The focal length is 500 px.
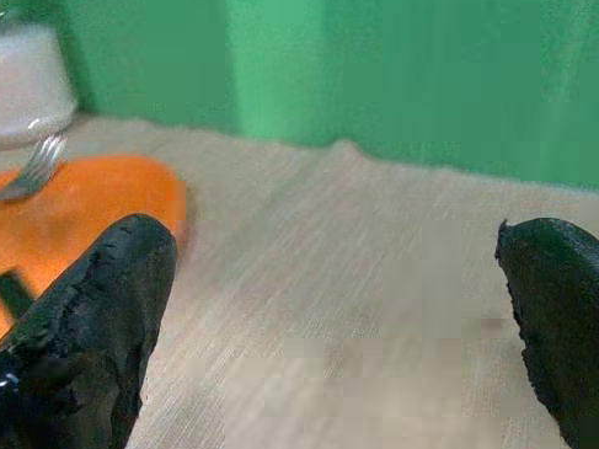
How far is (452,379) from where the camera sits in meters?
0.207

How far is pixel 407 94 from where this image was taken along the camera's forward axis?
33.6cm

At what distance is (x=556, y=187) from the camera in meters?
0.324

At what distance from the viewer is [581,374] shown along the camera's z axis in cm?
7.4

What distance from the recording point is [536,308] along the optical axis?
8.6 centimetres

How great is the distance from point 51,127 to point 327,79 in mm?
263

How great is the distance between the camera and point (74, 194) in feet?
1.143

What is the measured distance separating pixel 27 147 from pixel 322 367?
35.9cm

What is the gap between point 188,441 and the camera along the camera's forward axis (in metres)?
0.192

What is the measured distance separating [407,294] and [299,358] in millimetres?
66

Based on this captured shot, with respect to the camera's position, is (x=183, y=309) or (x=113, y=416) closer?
(x=113, y=416)

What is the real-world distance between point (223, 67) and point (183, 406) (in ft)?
0.901

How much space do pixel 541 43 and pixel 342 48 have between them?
0.417 ft

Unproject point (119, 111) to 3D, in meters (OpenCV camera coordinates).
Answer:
(-0.170, -0.107, 0.466)

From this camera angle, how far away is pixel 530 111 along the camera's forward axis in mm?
308

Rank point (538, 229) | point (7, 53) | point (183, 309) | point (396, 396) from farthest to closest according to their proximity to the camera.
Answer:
point (7, 53), point (183, 309), point (396, 396), point (538, 229)

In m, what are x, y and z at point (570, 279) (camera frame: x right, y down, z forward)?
(0.042, 0.008, 0.077)

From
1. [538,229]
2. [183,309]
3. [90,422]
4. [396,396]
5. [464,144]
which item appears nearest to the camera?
[90,422]

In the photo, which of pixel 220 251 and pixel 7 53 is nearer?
pixel 220 251

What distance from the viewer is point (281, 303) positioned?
0.824 feet

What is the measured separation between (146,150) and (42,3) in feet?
0.565

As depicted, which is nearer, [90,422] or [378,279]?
[90,422]

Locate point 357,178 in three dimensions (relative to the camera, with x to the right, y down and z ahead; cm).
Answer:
(4.1, -3.2, 35.2)
